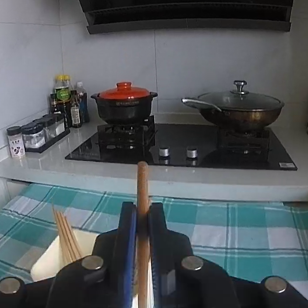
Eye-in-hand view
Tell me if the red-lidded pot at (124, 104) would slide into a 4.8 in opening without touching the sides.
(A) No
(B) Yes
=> A
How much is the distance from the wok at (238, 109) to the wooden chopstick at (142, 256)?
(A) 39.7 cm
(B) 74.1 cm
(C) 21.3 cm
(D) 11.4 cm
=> B
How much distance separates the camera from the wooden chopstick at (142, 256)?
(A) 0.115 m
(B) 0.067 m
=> A
